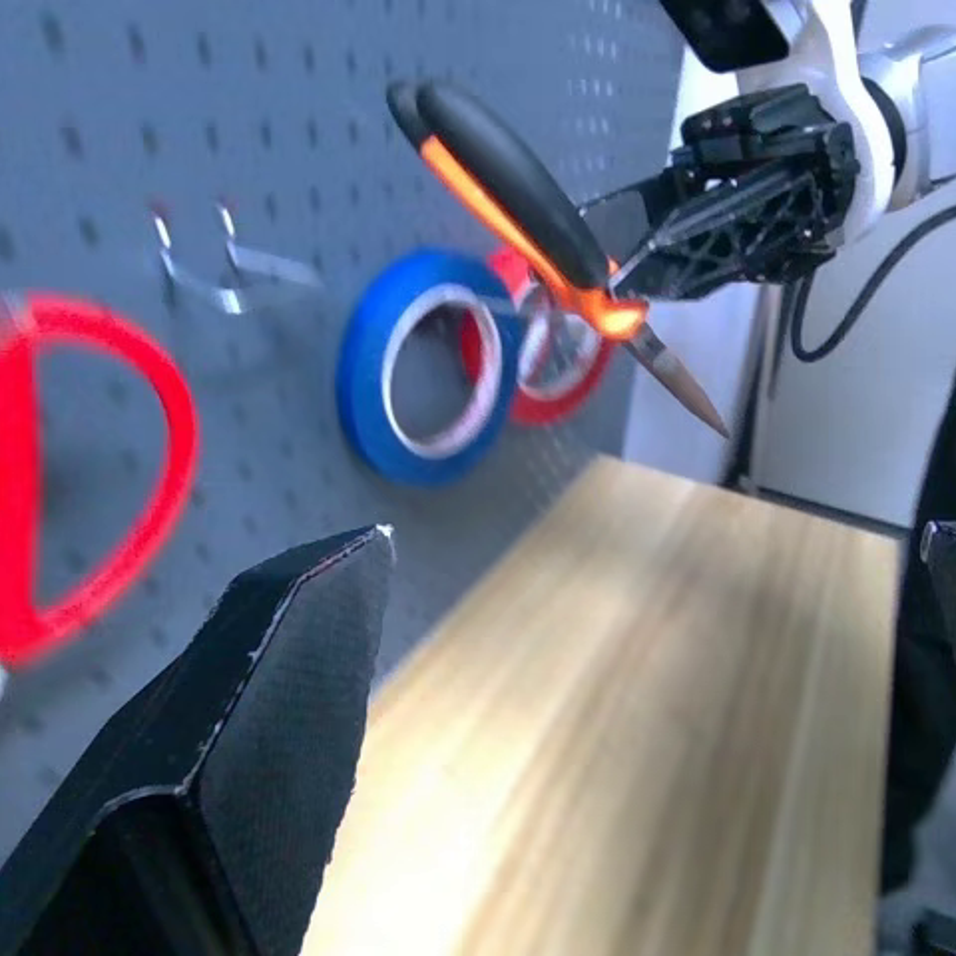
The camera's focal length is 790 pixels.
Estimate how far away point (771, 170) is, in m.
0.26
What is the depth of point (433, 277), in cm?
37.5
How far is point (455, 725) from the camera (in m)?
0.43
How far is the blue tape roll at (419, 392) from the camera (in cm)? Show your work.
True size ≈ 11.6 cm
Edge pixels: (391, 479), (465, 258)
Size in pixels = √((465 - 391)² + (479 - 258)²) = 233 px
Distance from the camera = focal length × true size / size in pixels = 790 × 11.6 / 233 = 39.3 cm
